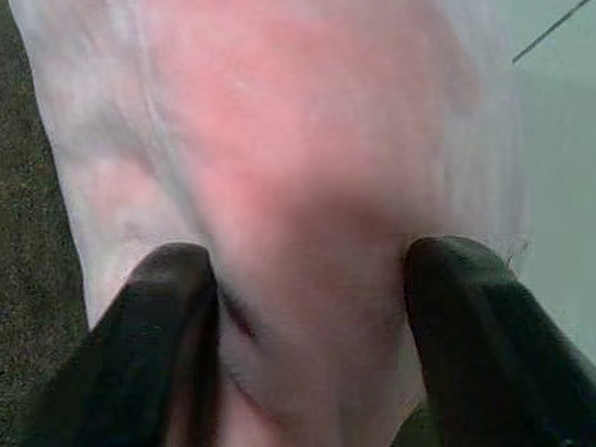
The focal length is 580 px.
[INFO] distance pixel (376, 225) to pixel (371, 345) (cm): 1.9
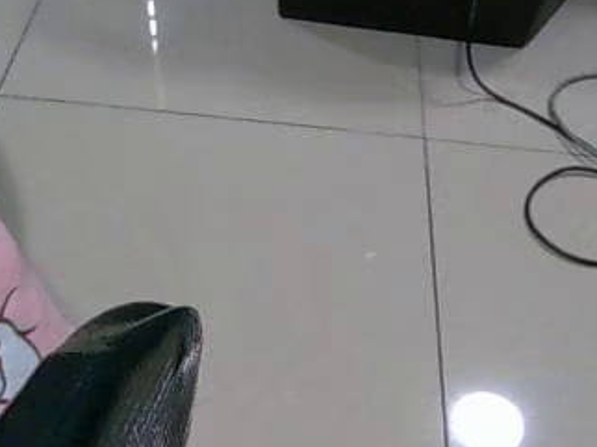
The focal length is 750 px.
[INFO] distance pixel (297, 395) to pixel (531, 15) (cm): 65.7
